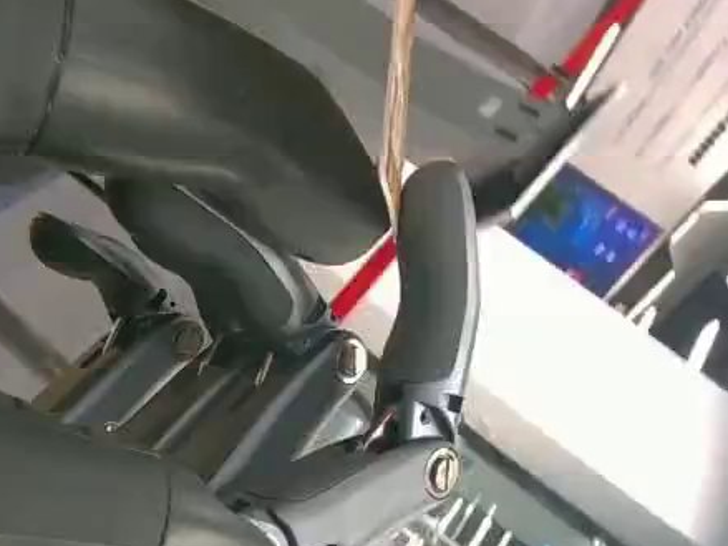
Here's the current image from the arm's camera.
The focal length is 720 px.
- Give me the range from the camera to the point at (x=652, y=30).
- Approximately 4.94 meters.
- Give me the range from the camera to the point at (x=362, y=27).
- Approximately 1.53 meters.
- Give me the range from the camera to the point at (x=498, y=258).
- Approximately 3.67 meters.
